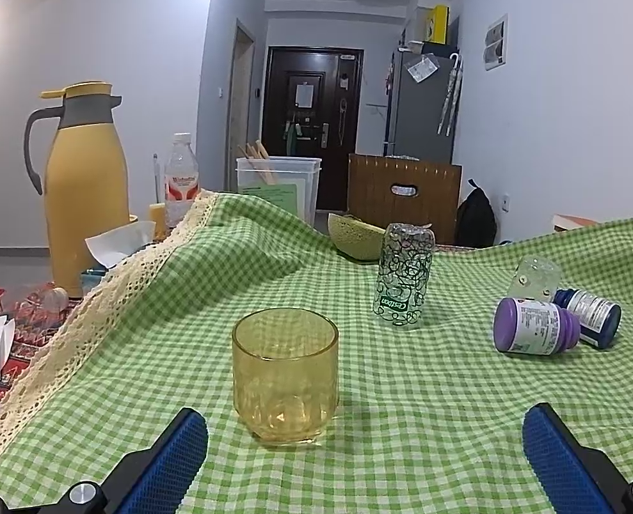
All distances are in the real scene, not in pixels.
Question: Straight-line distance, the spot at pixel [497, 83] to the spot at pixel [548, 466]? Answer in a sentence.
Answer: I'd say 2604 millimeters.

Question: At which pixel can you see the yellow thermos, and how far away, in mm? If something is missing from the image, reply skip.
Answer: [77, 190], 476 millimeters

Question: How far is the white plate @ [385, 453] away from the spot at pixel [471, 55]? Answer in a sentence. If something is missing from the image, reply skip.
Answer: skip

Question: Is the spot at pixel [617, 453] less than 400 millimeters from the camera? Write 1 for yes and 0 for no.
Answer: 1

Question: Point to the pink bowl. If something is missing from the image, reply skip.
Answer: skip

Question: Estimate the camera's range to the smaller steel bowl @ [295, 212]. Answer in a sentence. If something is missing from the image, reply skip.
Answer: skip

